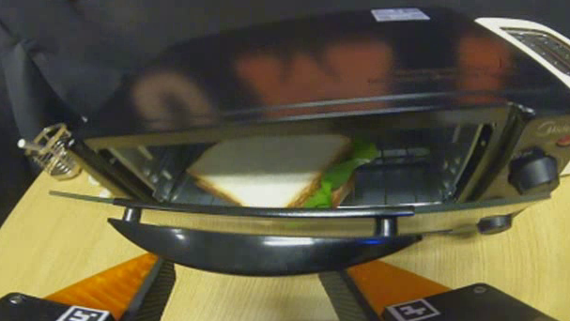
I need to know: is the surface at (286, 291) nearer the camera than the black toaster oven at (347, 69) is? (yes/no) no
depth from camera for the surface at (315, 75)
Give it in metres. 0.209
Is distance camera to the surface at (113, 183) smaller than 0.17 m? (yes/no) no
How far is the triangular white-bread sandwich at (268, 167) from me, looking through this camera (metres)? 0.266
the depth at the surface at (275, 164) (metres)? 0.266
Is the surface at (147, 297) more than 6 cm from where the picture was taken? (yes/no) yes
